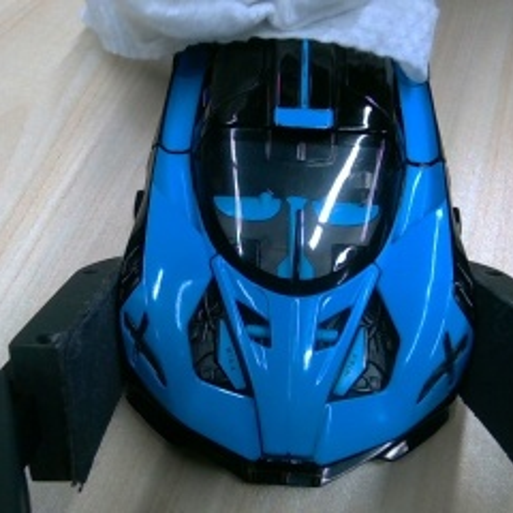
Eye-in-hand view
Q1. The white wipe at (148,28) doesn't move. Which way, right or left, does the blue toy car at (296,306) need to travel in the image to reach it?
A1. left

Q2. Compared with the blue toy car at (296,306), is the white wipe at (148,28) down or up in the picture?
A2. up

Q3. Can you tell me if the blue toy car at (296,306) is narrow enough for a gripper that opens to 3.1 cm?
A3. no

